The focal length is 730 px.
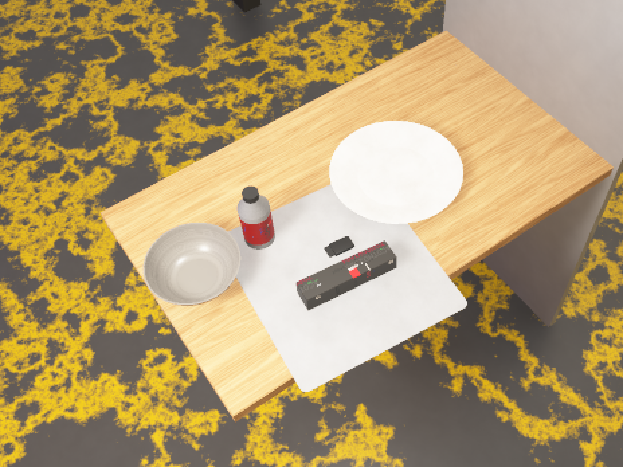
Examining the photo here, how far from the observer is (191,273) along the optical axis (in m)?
1.379

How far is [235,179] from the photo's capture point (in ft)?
4.946

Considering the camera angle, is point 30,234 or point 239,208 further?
point 30,234

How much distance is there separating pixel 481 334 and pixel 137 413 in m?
0.957

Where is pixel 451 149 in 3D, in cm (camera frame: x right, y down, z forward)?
(28.6, -17.1, 148.6)

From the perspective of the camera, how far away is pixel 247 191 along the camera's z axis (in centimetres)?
130.8

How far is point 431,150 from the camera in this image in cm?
150.2

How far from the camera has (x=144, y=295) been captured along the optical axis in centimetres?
216.3

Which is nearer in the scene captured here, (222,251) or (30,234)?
(222,251)

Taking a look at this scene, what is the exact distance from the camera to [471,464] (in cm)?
181.3

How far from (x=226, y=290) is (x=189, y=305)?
0.091 m

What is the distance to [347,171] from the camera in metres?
1.485

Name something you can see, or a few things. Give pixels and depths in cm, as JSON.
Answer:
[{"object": "box", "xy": [347, 275], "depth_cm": 131.1}, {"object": "bottle", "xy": [255, 219], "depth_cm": 132.4}, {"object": "plate", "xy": [396, 172], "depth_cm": 148.3}, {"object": "bowl", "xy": [192, 263], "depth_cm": 139.1}]

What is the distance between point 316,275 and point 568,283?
0.819 metres

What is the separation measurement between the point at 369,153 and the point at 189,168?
375 millimetres

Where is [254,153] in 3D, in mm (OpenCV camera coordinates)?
(-120, -168, 1544)

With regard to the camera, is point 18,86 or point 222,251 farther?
point 18,86

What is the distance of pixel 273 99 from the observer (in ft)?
8.498
